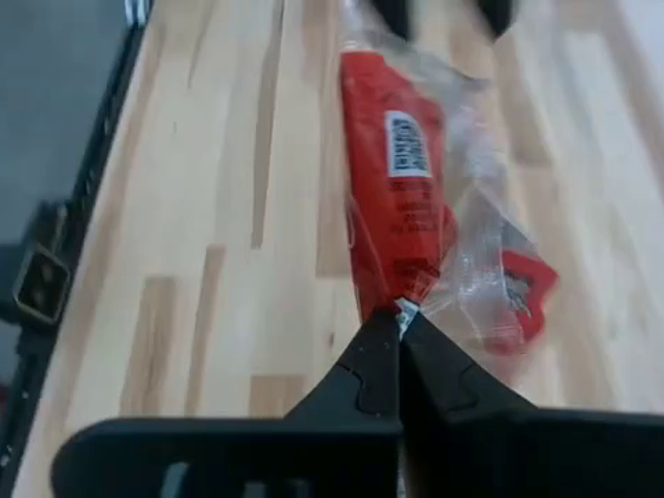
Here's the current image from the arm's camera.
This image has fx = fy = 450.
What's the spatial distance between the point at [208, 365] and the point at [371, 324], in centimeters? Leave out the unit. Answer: 25.2
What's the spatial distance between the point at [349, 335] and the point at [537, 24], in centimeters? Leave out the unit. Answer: 43.0
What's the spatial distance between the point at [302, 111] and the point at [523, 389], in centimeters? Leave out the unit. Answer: 30.8
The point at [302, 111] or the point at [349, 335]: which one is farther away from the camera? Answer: point at [302, 111]
